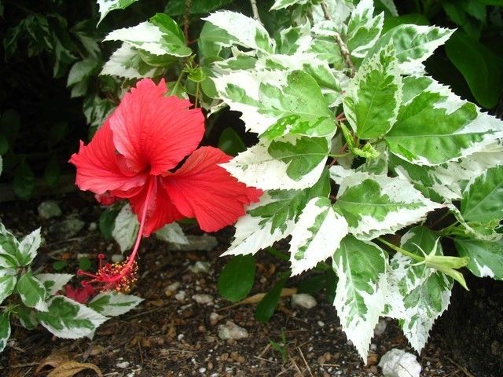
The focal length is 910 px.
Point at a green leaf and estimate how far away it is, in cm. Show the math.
Position in the image: (417, 287)
Opposite edges: (417, 228), (417, 350)
Apparent size = 350 − 228 = 122 px
Physical size ≈ 8.6 cm
Depth = focal length × physical size ÷ apparent size = 910 × 8.6 ÷ 122 = 64.1 cm
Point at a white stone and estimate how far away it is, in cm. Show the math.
Position in the image: (232, 331)
Opposite edges: (218, 330), (247, 333)
Apparent size = √((247 − 218)² + (333 − 330)²) = 29 px
Physical size ≈ 2.5 cm
Depth = focal length × physical size ÷ apparent size = 910 × 2.5 ÷ 29 = 78.4 cm
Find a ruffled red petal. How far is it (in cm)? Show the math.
Position in the image: (208, 190)
Opposite edges: (178, 170), (244, 214)
Apparent size = √((244 − 178)² + (214 − 170)²) = 79 px
Physical size ≈ 5.2 cm
Depth = focal length × physical size ÷ apparent size = 910 × 5.2 ÷ 79 = 59.9 cm
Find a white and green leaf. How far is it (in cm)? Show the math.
Position in the image: (360, 289)
Opposite edges: (358, 240), (365, 360)
Apparent size = √((365 − 358)² + (360 − 240)²) = 120 px
Physical size ≈ 7.4 cm
Depth = focal length × physical size ÷ apparent size = 910 × 7.4 ÷ 120 = 56.1 cm
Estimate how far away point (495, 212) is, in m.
0.63
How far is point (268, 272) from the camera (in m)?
0.86
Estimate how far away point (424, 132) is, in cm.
55.4
